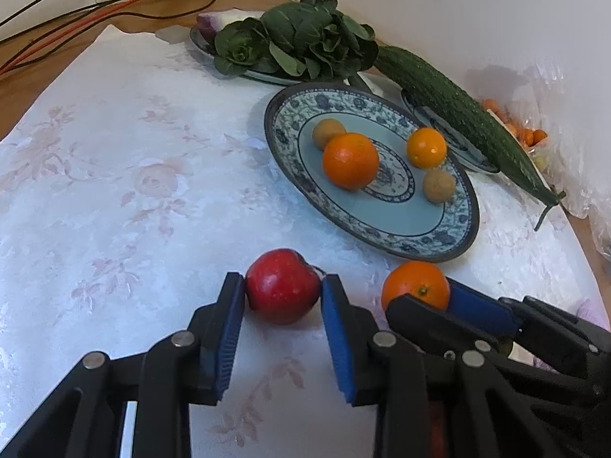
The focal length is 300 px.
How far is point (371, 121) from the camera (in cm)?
24.9
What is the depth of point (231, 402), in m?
0.10
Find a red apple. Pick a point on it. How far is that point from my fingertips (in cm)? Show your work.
Where the fingertips would meet: pixel (278, 283), depth ≈ 13.1 cm
Red apple: pixel (278, 279), depth ≈ 10.9 cm
Ahead = object depth − fingertip depth = 10.9 − 13.1 = -2.2 cm
Right of the fingertips ≈ 0.0 cm
Down from the fingertips ≈ -0.7 cm
Straight-line distance = √(ahead² + right² + down²) = √((-2.2)² + 0.0² + (-0.7)²) = 2.3 cm
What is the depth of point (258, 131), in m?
0.20
